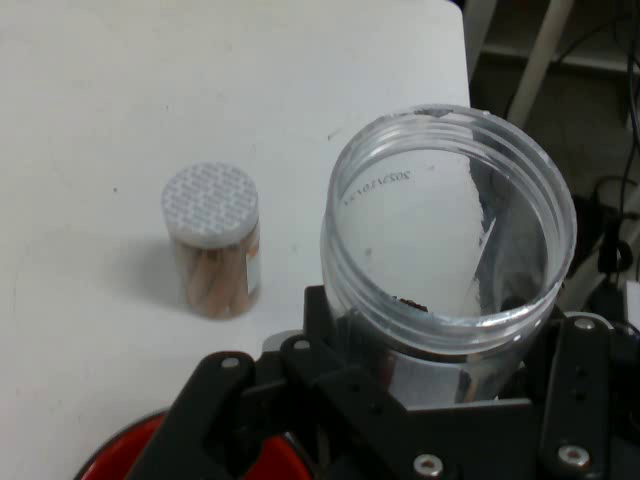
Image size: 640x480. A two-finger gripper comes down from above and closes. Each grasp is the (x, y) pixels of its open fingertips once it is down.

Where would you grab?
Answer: [[150, 231], [272, 218]]

